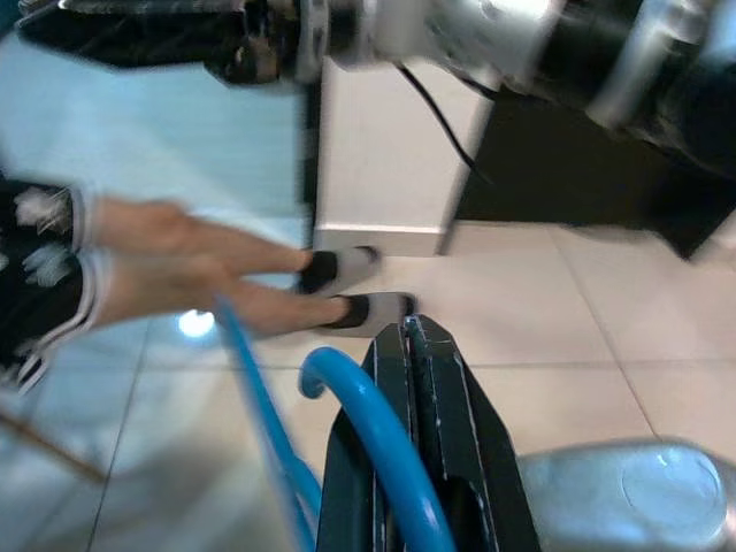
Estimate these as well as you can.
The depth at the spot at pixel [441, 25] is 22.9 centimetres.
In camera coordinates, the spot at pixel [501, 516] has a depth of 6.1 centimetres.
The distance from the camera to the spot at pixel [329, 144] is 88.2 centimetres.
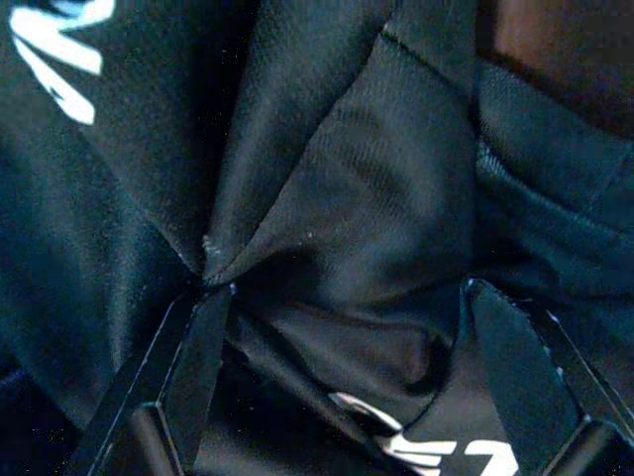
The depth at the spot at pixel [136, 125] is 6.1 centimetres.
In camera coordinates, the spot at pixel [594, 73] has a depth of 7.3 centimetres.
The distance from the camera to the spot at pixel [540, 451] is 7.2 centimetres.
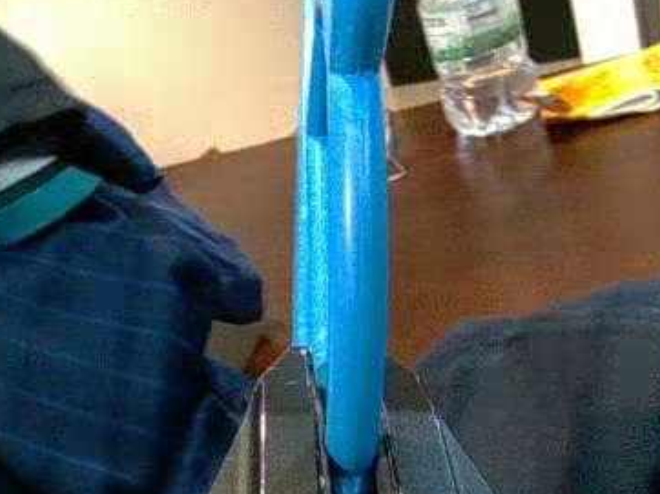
The depth at the spot at pixel [363, 290] is 7.1 centimetres.
In camera coordinates, the spot at pixel [442, 0] has a depth of 60.2 centimetres.
The distance from the camera to the spot at pixel [225, 276] is 38.6 centimetres.
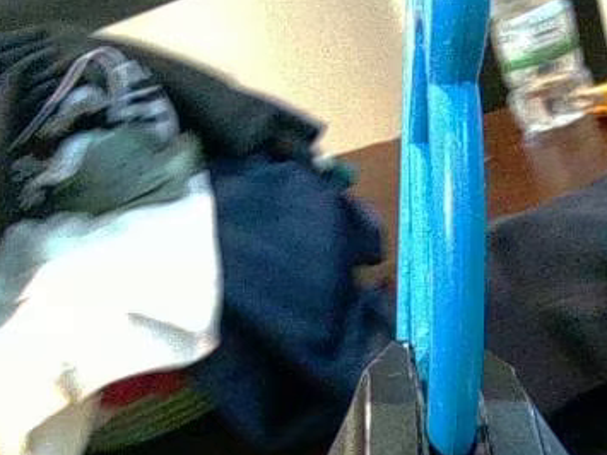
The depth at the spot at pixel [132, 182] is 38.0 centimetres.
In camera coordinates, the spot at pixel [113, 190] has a depth of 37.5 centimetres.
The distance from the camera to the spot at pixel [188, 187] is 39.4 centimetres.
